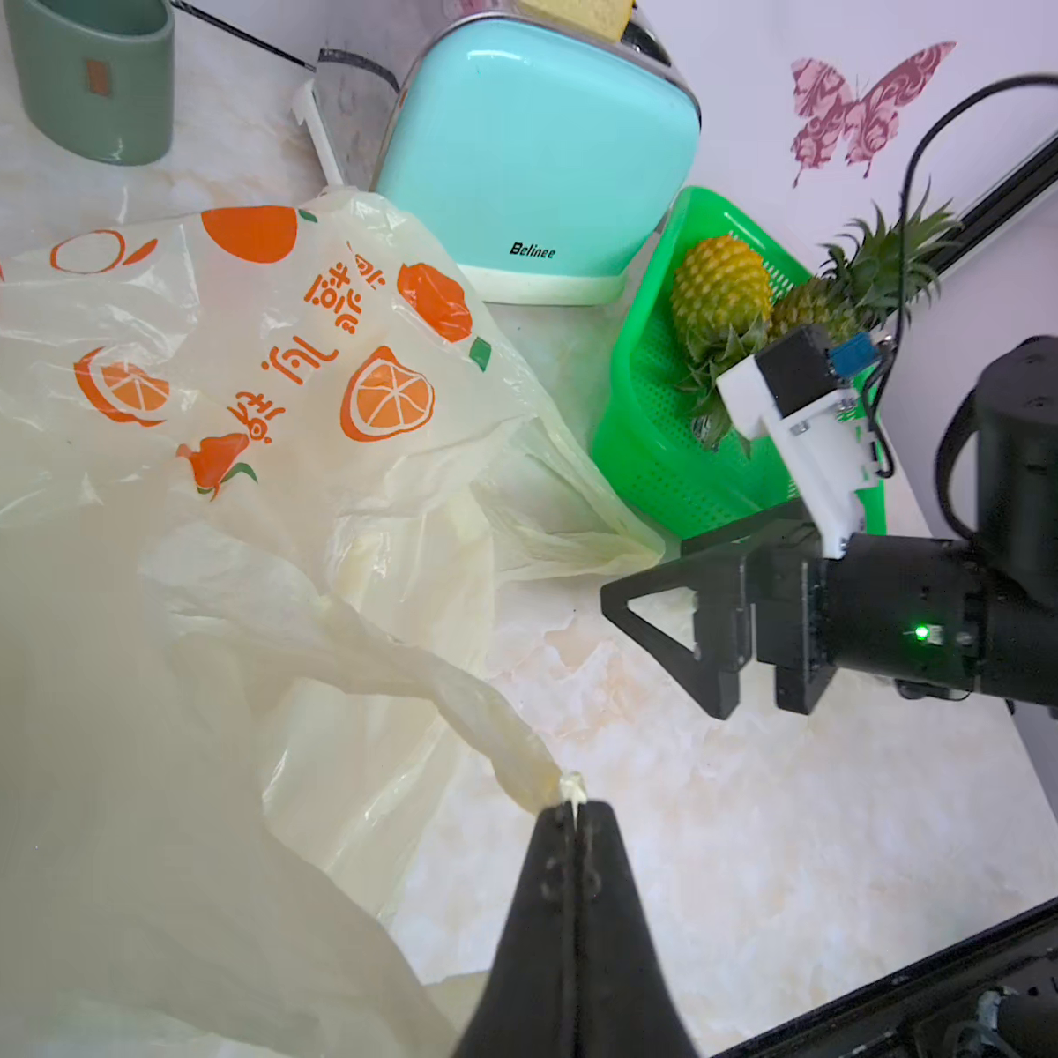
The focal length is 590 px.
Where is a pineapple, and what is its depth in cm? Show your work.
Location: (721, 284)
Opposite edges: (673, 318), (763, 262)
Span in pixels = sqrt((763 - 673)^2 + (318 - 262)^2) = 106 px
Real span ≈ 10.1 cm
Depth = focal length * real span / span in pixels = 590 * 10.1 / 106 = 56.2 cm
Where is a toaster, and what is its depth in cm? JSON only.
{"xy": [516, 126], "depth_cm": 37.5}
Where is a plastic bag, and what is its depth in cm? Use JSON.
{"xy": [145, 409], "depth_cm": 28.7}
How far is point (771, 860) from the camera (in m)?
0.405
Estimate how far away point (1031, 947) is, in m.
0.493
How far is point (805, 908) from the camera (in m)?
0.401
